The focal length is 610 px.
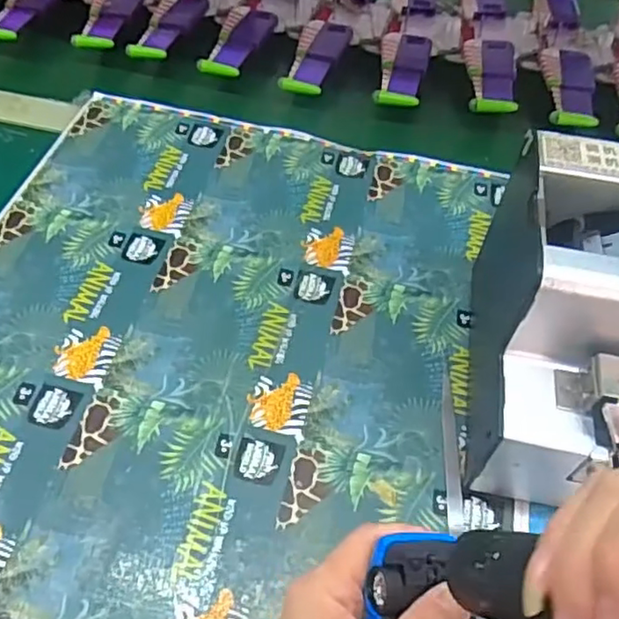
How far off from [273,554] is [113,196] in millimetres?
324

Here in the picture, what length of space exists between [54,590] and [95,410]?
0.362 ft

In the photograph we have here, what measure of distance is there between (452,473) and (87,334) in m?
0.269

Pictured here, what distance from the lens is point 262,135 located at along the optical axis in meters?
0.579

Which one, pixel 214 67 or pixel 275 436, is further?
pixel 214 67

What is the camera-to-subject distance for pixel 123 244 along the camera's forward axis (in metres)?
0.491

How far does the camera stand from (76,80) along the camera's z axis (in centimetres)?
65.5

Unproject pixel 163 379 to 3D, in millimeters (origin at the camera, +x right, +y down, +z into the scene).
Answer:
(-101, 48, 423)

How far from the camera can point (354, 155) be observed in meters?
0.570

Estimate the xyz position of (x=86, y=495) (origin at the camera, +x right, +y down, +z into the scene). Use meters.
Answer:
(-0.135, 0.113, 0.374)

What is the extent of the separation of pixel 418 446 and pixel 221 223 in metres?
0.243

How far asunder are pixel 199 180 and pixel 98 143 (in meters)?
0.105

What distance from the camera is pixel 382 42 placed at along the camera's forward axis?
2.131ft

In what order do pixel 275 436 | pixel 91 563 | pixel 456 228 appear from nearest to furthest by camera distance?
pixel 91 563 → pixel 275 436 → pixel 456 228

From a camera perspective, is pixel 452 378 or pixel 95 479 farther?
pixel 452 378

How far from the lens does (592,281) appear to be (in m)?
0.307

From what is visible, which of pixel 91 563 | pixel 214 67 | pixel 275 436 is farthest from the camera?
pixel 214 67

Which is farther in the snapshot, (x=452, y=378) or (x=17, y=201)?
(x=17, y=201)

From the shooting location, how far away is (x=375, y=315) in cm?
46.4

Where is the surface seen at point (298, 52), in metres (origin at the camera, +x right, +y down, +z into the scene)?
(-0.011, -0.265, 0.633)

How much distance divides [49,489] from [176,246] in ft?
0.679

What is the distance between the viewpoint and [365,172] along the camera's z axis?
0.558 metres

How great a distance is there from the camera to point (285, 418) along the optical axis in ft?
1.346
